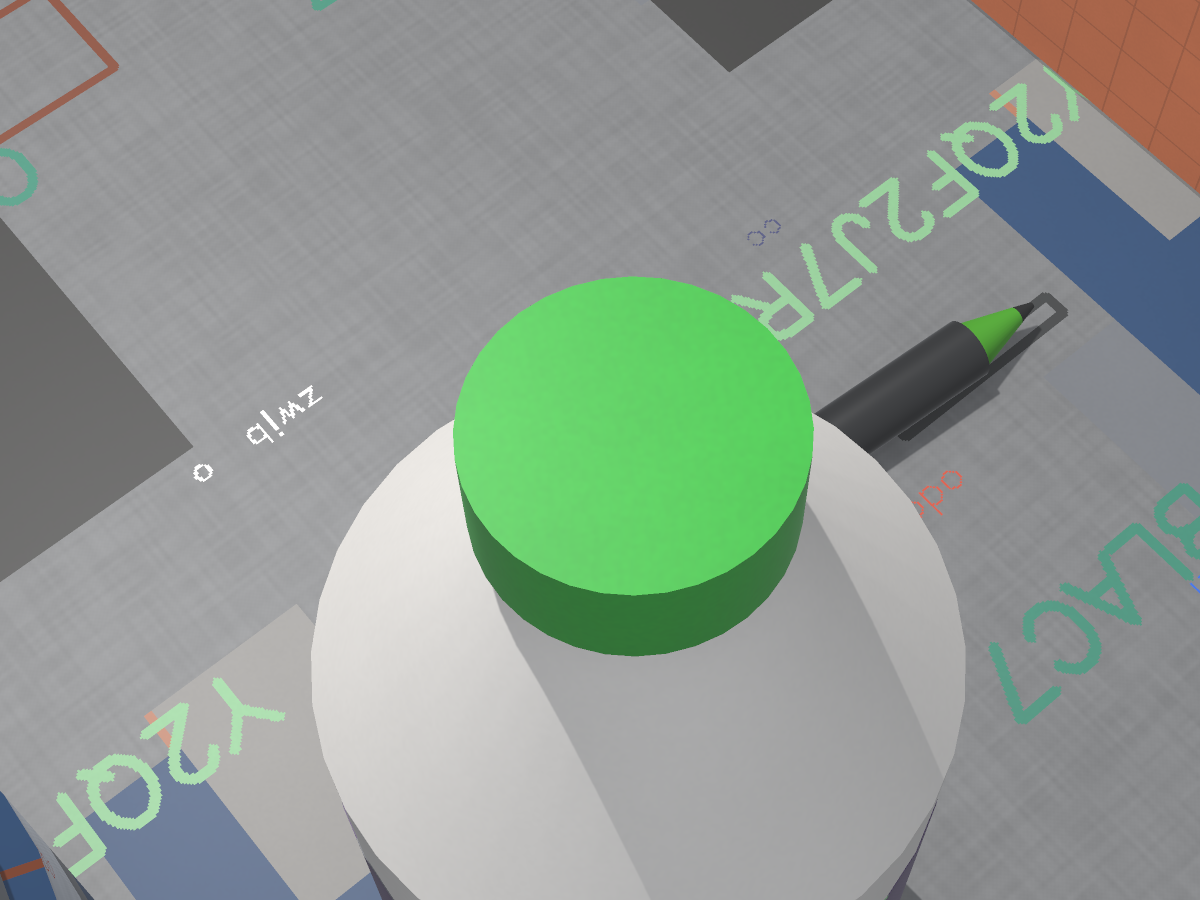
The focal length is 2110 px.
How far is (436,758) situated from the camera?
0.652 feet

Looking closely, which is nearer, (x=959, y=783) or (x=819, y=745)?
(x=819, y=745)

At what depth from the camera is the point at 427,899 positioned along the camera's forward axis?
0.675 ft

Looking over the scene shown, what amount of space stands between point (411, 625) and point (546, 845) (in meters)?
0.024

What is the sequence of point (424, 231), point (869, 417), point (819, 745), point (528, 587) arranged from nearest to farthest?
point (528, 587) < point (819, 745) < point (869, 417) < point (424, 231)

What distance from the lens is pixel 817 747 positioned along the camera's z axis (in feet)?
0.643

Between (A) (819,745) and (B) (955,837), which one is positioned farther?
(B) (955,837)

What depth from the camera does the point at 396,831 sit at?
205mm

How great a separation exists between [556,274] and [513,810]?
0.608 feet

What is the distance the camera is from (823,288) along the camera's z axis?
0.367 metres

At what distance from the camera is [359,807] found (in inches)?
8.22

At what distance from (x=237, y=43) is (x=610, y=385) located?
0.784 ft

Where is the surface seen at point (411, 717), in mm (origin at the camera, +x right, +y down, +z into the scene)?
(-18, 25, 200)

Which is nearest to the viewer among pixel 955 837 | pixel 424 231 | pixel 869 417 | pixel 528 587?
pixel 528 587

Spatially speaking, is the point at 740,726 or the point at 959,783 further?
the point at 959,783

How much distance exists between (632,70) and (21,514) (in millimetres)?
136

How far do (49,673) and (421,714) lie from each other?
155mm

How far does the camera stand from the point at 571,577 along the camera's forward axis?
16.9 cm

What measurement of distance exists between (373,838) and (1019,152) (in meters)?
0.218

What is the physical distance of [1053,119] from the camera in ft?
1.254

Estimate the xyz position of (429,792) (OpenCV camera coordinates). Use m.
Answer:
(-0.016, 0.033, 0.201)

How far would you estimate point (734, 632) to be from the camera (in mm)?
186

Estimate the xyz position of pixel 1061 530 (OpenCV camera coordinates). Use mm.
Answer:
(75, 13, 344)
